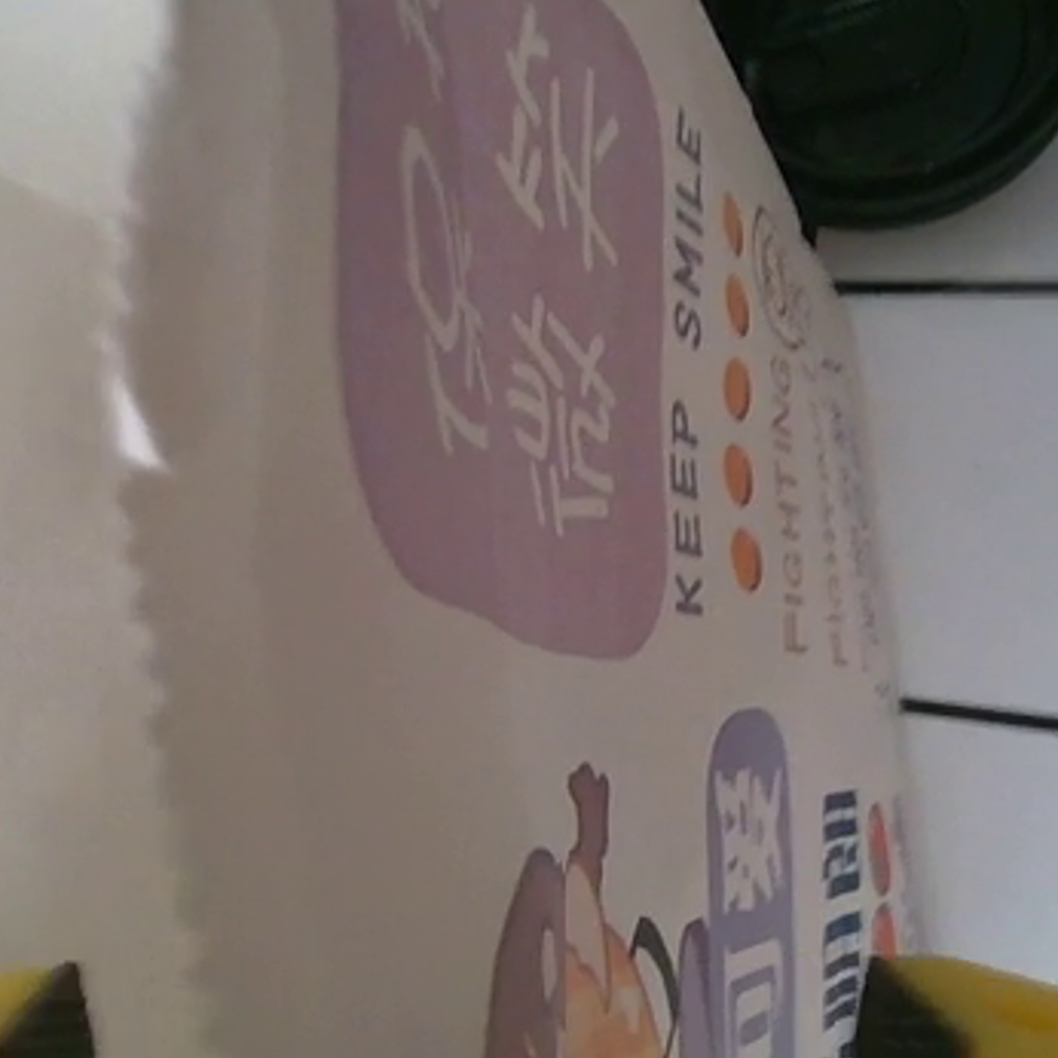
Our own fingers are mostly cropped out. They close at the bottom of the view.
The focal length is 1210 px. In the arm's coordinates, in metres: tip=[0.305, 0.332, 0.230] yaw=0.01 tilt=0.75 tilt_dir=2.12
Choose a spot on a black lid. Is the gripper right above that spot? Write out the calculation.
Black lid: pixel (900, 19)
Spot straight below the gripper: (862, 850)
Offset right in the picture: about 0.026 m
Offset up in the picture: about 0.194 m
Picture right, in the arm's axes = (cos(yaw), sin(yaw)) = (cos(0.01), sin(0.01)) = (1.000, 0.010)
Picture up, in the arm's axes = (-sin(yaw), cos(yaw)) = (-0.010, 1.000)
Move = offset right * picture right + offset up * picture up = 0.026 * (1.000, 0.010) + 0.194 * (-0.010, 1.000) = (0.024, 0.194) m
New position = tip + move = (0.305, 0.332) + (0.024, 0.194) = (0.329, 0.526) m
Distance to move = sqrt(0.024^2 + 0.194^2) = 0.195 m
Lined up (within 0.02 m)? 0.195 >= 0.02, so no
